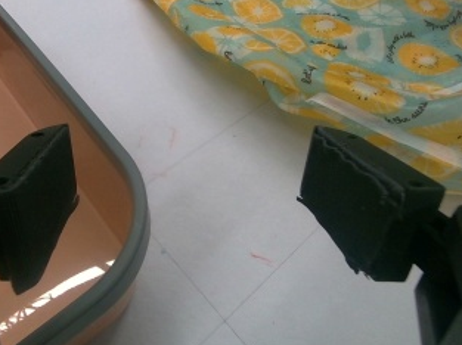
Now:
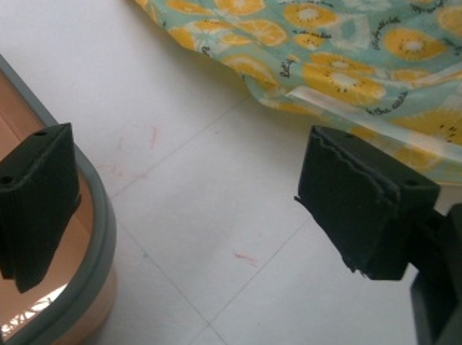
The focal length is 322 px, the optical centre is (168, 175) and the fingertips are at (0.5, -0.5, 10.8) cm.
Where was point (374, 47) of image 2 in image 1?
[388, 60]
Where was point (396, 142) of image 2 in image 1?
[413, 151]
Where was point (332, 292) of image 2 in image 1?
[345, 294]
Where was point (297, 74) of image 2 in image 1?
[318, 81]
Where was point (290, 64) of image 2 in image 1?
[311, 70]
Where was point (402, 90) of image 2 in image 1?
[421, 100]
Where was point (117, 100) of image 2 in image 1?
[137, 101]
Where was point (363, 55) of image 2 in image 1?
[378, 67]
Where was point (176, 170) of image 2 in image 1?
[194, 170]
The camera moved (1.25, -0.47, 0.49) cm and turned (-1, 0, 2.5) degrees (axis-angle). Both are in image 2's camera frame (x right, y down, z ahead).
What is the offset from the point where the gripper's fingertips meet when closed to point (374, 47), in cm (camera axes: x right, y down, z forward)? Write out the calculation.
Match in image 1: (388, 60)
Lens distortion: small, but there's too little parallax to triangulate reliably
Depth by eye ≈ 27.1 cm
Right of the camera ≈ 17.5 cm
Down from the camera ≈ -10.9 cm
Offset = (right, down, depth) − fingertips = (17.5, -10.9, 27.1) − (0.5, -0.5, 10.8) = (17.0, -10.4, 16.3) cm
Between the fingers? no
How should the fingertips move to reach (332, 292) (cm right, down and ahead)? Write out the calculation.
Match in image 1: (345, 294)
Lens distortion: small
Corrected for the turn = (345, 294) rotated by (1, 0, -2.5) degrees = (349, 280)
Disparity in x = 349 − 332 = 17 px
Pixels from centre = 349 − 168 = 181 px
Depth = (focal length × move right − pixels from centre × move ahead) / disparity = (322 × 1.25 − 181 × 0.49) / 17 = (402.5 − 88.69) / 17 = 313.81 / 17 = 18.5 cm
Right of the camera ≈ 9.6 cm
Down from the camera ≈ 6.8 cm
Offset = (right, down, depth) − fingertips = (9.6, 6.8, 18.5) − (0.5, -0.5, 10.8) = (9.1, 7.3, 7.7) cm
Between the fingers? no
